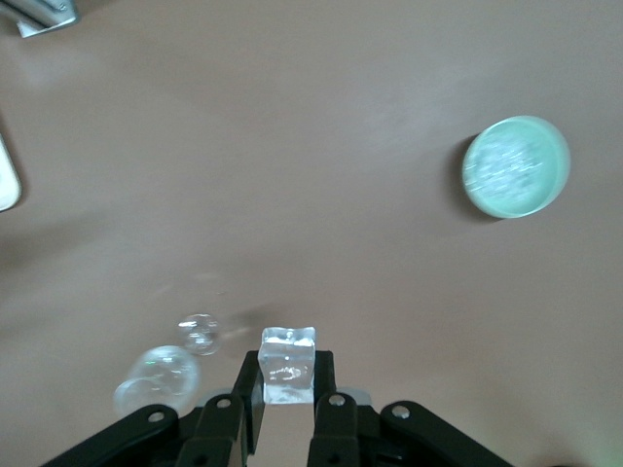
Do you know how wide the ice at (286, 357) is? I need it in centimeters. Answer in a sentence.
The ice at (286, 357) has a width of 2.1 centimeters.

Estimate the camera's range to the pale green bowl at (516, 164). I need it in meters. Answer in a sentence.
The depth of the pale green bowl at (516, 164) is 0.536 meters.

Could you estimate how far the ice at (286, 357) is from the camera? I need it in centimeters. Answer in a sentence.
The ice at (286, 357) appears at a camera distance of 14.7 centimeters.

